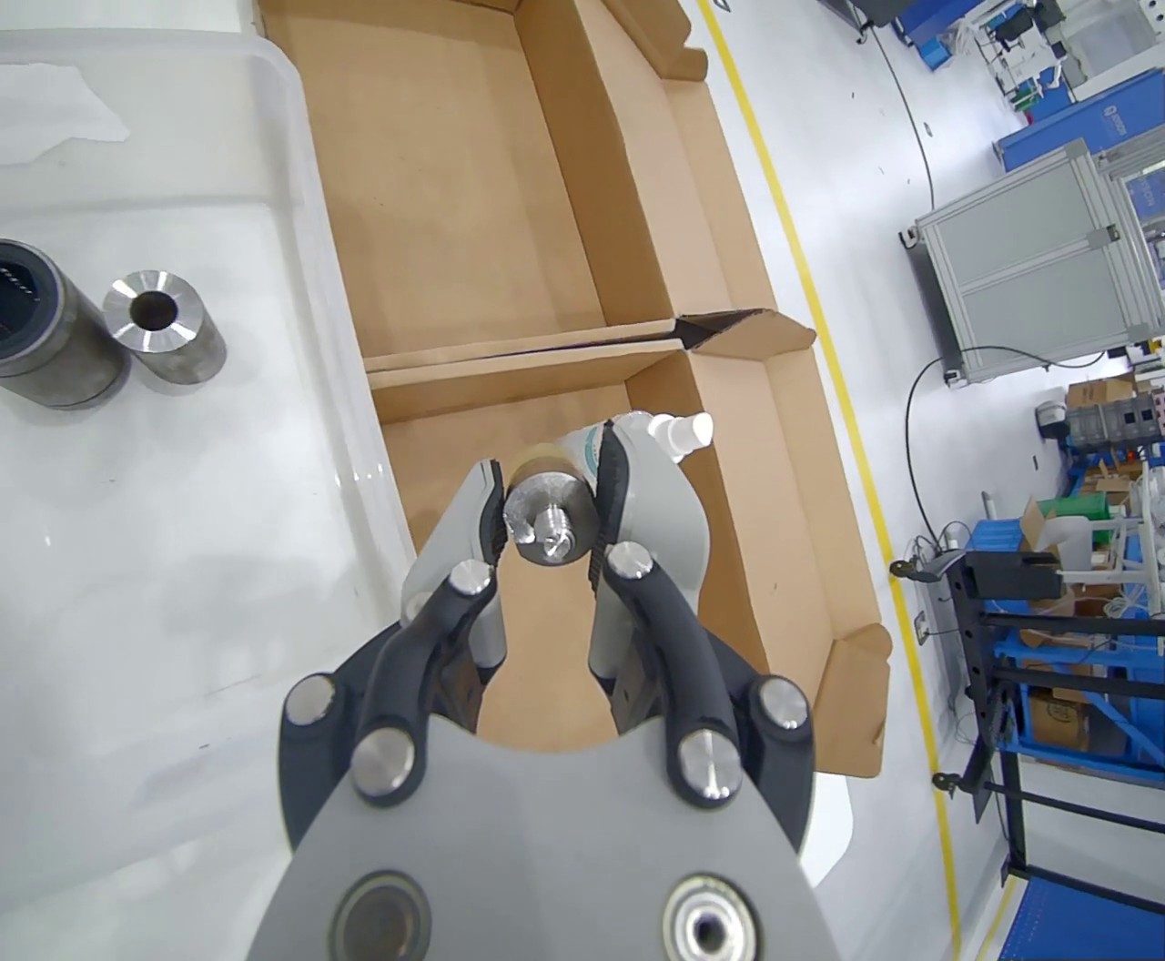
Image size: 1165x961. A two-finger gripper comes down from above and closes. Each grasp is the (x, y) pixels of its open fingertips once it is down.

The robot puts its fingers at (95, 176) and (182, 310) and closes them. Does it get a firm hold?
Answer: No

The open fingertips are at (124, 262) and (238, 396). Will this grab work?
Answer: Yes

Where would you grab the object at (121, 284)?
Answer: [[147, 417], [201, 262]]

